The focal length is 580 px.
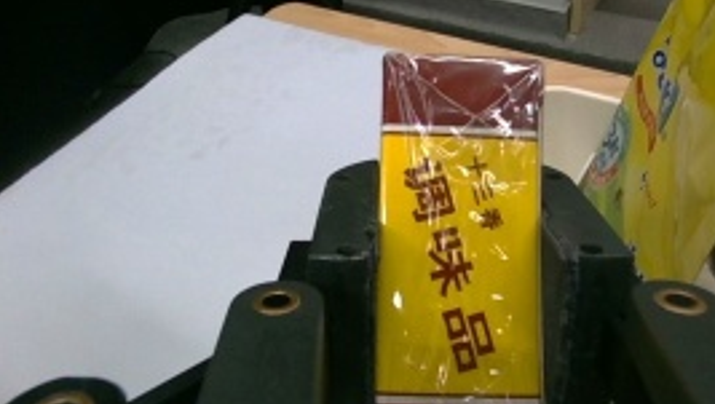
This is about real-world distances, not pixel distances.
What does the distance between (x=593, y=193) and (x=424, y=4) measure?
1506 mm

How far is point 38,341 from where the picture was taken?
365 millimetres

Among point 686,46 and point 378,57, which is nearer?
point 686,46

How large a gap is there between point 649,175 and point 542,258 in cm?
14.5

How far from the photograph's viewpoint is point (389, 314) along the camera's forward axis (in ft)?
0.292

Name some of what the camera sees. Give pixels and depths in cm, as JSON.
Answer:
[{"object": "slim red-and-yellow box", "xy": [459, 292], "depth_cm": 8.8}]

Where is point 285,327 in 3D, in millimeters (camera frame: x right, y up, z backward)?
(-8, -14, -66)

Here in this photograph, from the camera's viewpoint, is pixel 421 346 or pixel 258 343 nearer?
pixel 258 343

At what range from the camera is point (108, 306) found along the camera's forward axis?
0.373 metres

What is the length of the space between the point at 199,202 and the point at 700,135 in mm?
339

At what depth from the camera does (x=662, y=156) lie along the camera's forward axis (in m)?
0.191

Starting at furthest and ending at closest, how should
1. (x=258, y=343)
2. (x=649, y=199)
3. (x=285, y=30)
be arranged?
(x=285, y=30) > (x=649, y=199) > (x=258, y=343)

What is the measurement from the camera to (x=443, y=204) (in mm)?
90

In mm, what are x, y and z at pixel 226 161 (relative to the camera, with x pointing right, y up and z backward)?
(-99, 31, -447)

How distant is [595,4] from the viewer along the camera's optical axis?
1.528 m

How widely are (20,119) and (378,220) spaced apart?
154.2 centimetres

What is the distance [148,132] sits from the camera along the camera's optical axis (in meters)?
0.489

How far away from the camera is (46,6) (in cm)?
133.2
